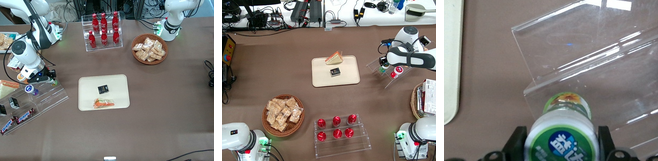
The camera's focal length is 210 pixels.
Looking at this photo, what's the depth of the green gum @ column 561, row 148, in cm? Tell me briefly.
Depth: 14.6 cm.
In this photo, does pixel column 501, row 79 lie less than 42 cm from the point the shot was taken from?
yes
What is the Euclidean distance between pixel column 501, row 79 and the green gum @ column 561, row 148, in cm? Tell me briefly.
roughly 19.8 cm
